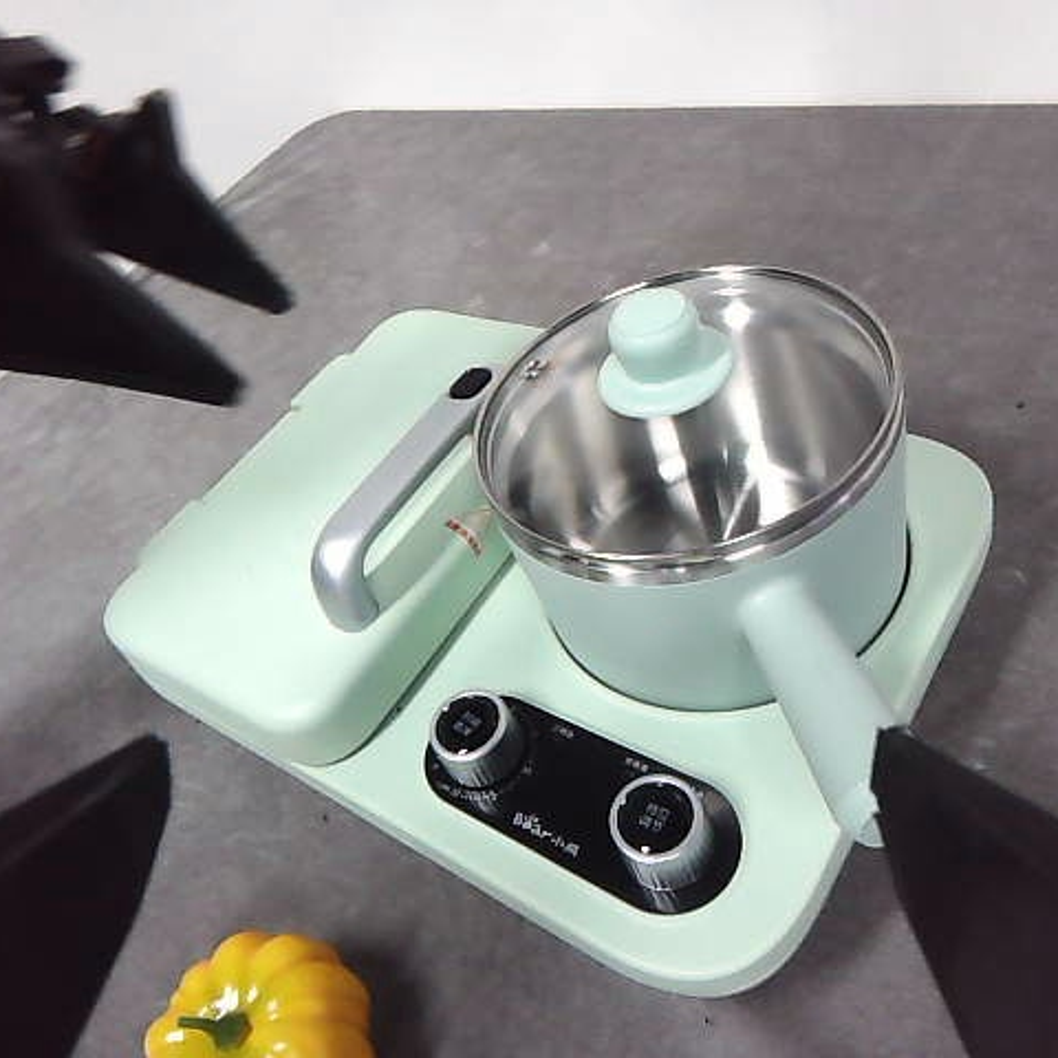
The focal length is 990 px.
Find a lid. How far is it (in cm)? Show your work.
Pixel: (706, 413)
Edges: (490, 497), (891, 350)
Size in the image = √((891 − 490)² + (497 − 350)²) = 427 px
True size ≈ 15.3 cm
Depth = focal length × true size ÷ size in the image = 990 × 15.3 ÷ 427 = 35.5 cm
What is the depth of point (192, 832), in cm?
48.7
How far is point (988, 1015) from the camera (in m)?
0.098
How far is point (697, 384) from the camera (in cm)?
34.6
